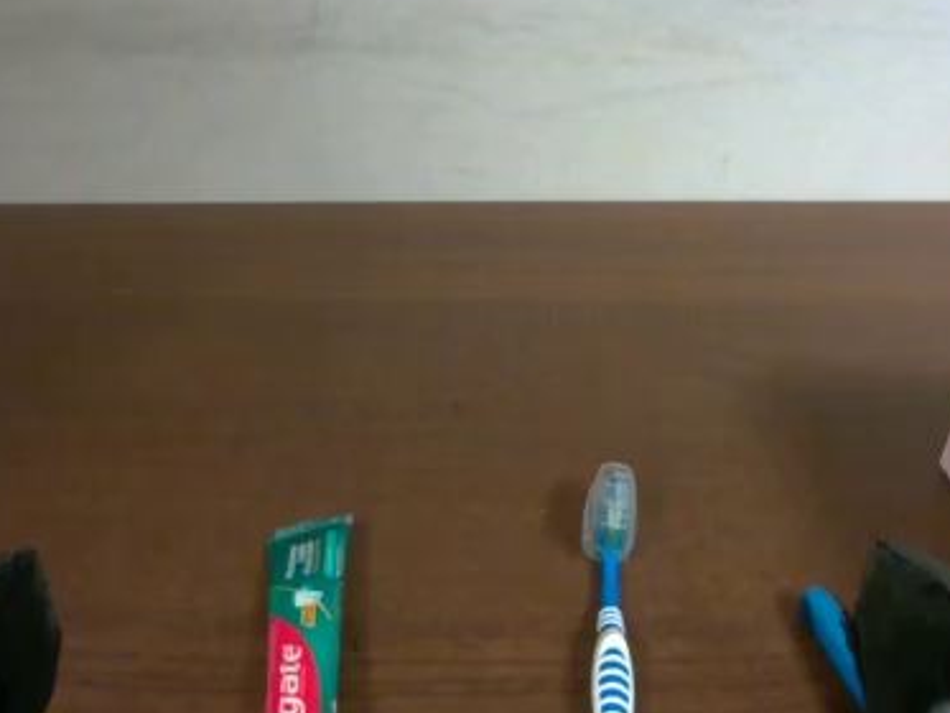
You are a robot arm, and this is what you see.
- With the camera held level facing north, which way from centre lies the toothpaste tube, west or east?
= west
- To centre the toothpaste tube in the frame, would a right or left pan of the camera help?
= left
